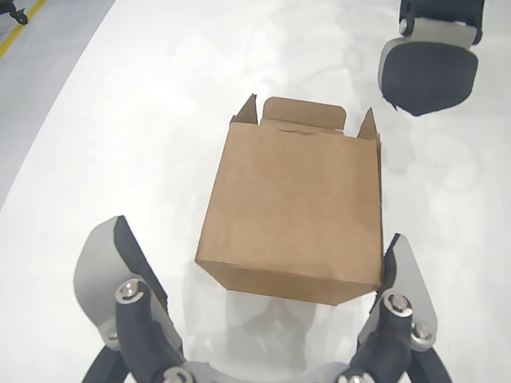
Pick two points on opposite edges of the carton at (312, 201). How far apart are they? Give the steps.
True size ≈ 8.1 cm
Opposite edges: (212, 188), (381, 211)
Size in pixels = sqrt((381 - 212)^2 + (211 - 188)^2) = 171 px
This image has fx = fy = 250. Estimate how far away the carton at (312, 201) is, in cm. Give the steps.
Distance from the camera = focal length * true size / size in pixels = 250 * 8.1 / 171 = 11.8 cm
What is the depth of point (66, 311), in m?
0.169
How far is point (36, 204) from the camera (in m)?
0.203
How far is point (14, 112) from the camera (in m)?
1.133
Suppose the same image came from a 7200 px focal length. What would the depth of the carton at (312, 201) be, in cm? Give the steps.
Distance from the camera = focal length * true size / size in pixels = 7200 * 8.1 / 171 = 341.1 cm
